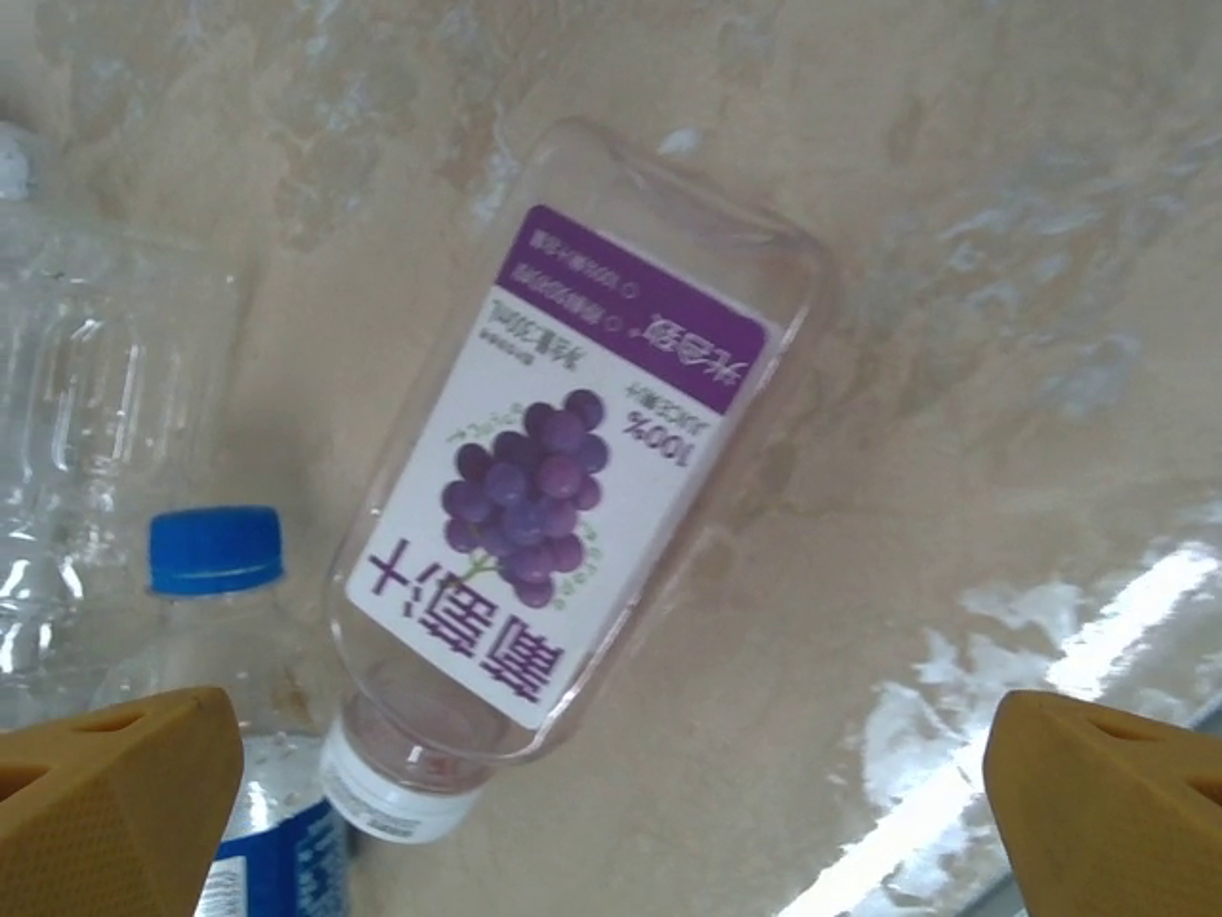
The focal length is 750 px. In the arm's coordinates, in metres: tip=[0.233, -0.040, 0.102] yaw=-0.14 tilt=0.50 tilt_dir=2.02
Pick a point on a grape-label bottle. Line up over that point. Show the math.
Grape-label bottle: pixel (638, 314)
Spot straight below the gripper: (725, 572)
Offset right in the picture ~ -0.010 m
Offset up in the picture ~ 0.057 m
Picture right, in the arm's axes = (cos(yaw), sin(yaw)) = (cos(-0.14), sin(-0.14)) = (0.990, -0.140)
Picture up, in the arm's axes = (-sin(yaw), cos(yaw)) = (0.140, 0.990)
Move = offset right * picture right + offset up * picture up = -0.010 * (0.990, -0.140) + 0.057 * (0.140, 0.990) = (-0.002, 0.058) m
New position = tip + move = (0.233, -0.040) + (-0.002, 0.058) = (0.231, 0.018) m
Distance to move = sqrt((-0.002)**2 + 0.058**2) = 0.058 m
Lined up before the move (within 0.02 m)? 0.058 >= 0.02, so no
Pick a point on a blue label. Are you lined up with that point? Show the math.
Blue label: pixel (287, 870)
Spot straight below the gripper: (725, 572)
Offset right in the picture ~ -0.097 m
Offset up in the picture ~ -0.069 m
Picture right, in the arm's axes = (cos(yaw), sin(yaw)) = (cos(-0.14), sin(-0.14)) = (0.990, -0.140)
Picture up, in the arm's axes = (-sin(yaw), cos(yaw)) = (0.140, 0.990)
Move = offset right * picture right + offset up * picture up = -0.097 * (0.990, -0.140) + (-0.069) * (0.140, 0.990) = (-0.106, -0.055) m
New position = tip + move = (0.233, -0.040) + (-0.106, -0.055) = (0.127, -0.095) m
Distance to move = sqrt((-0.106)**2 + (-0.055)**2) = 0.119 m
Lined up (within 0.02 m)? 0.119 >= 0.02, so no
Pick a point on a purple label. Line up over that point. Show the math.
Purple label: pixel (676, 333)
Spot straight below the gripper: (725, 572)
Offset right in the picture ~ -0.002 m
Offset up in the picture ~ 0.053 m
Picture right, in the arm's axes = (cos(yaw), sin(yaw)) = (cos(-0.14), sin(-0.14)) = (0.990, -0.140)
Picture up, in the arm's axes = (-sin(yaw), cos(yaw)) = (0.140, 0.990)
Move = offset right * picture right + offset up * picture up = -0.002 * (0.990, -0.140) + 0.053 * (0.140, 0.990) = (0.005, 0.053) m
New position = tip + move = (0.233, -0.040) + (0.005, 0.053) = (0.238, 0.013) m
Distance to move = sqrt(0.005**2 + 0.053**2) = 0.053 m
Lined up before the move (within 0.02 m)? 0.053 >= 0.02, so no
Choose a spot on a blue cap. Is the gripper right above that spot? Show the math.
Blue cap: pixel (218, 549)
Spot straight below the gripper: (725, 572)
Offset right in the picture ~ -0.116 m
Offset up in the picture ~ 0.007 m
Picture right, in the arm's axes = (cos(yaw), sin(yaw)) = (cos(-0.14), sin(-0.14)) = (0.990, -0.140)
Picture up, in the arm's axes = (-sin(yaw), cos(yaw)) = (0.140, 0.990)
Move = offset right * picture right + offset up * picture up = -0.116 * (0.990, -0.140) + 0.007 * (0.140, 0.990) = (-0.114, 0.023) m
New position = tip + move = (0.233, -0.040) + (-0.114, 0.023) = (0.119, -0.017) m
Distance to move = sqrt((-0.114)**2 + 0.023**2) = 0.116 m
Lined up (within 0.02 m)? 0.116 >= 0.02, so no
